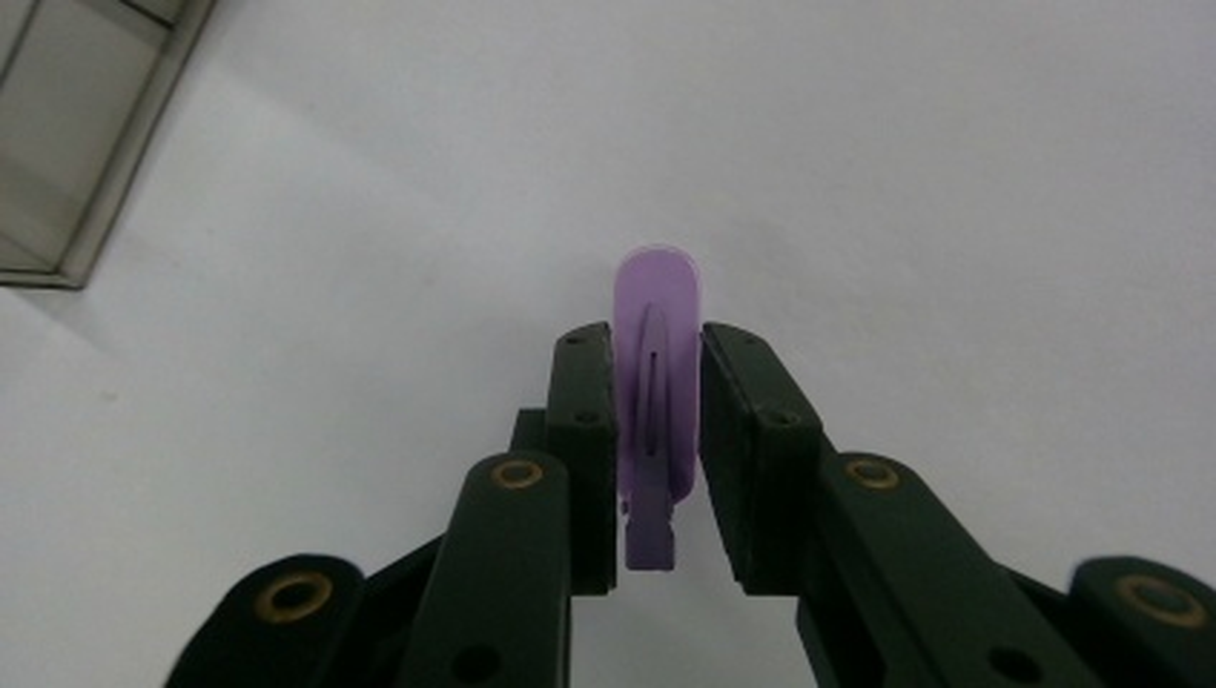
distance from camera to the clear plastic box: 14.3 cm
